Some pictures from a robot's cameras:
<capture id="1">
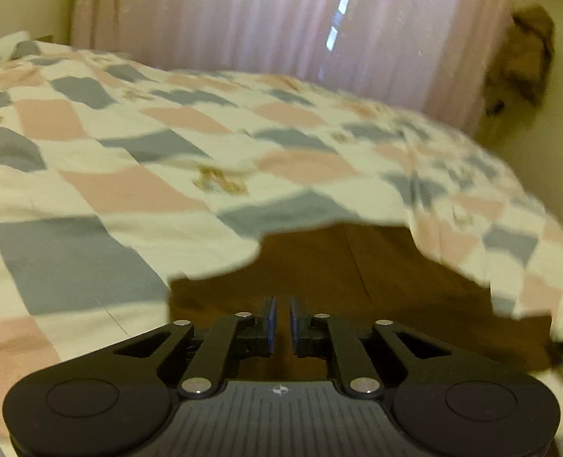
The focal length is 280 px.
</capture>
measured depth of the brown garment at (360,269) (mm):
279
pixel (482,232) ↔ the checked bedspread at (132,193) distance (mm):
577
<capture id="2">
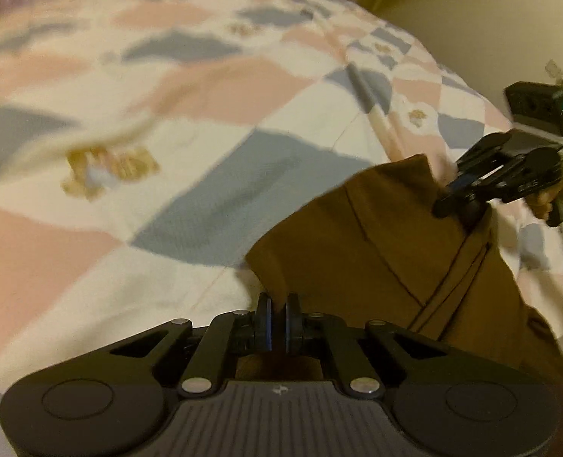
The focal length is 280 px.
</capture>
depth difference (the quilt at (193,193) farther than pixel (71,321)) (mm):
70
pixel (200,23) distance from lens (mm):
319
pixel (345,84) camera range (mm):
296
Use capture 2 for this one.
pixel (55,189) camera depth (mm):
133
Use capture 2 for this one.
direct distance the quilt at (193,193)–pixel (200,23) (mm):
319
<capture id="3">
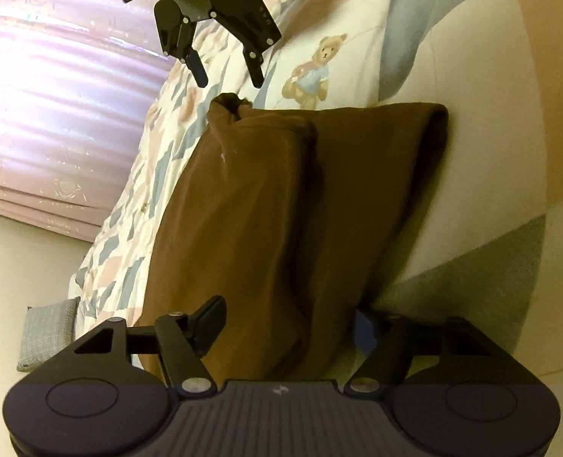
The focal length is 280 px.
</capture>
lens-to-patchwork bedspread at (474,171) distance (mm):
94
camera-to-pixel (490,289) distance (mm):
81
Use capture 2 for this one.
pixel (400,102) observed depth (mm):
357
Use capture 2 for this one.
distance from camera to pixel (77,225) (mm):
131
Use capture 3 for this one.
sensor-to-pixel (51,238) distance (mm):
1644
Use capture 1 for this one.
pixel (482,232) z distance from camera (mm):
440
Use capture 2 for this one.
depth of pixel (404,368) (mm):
62
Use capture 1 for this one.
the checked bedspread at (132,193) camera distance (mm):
302
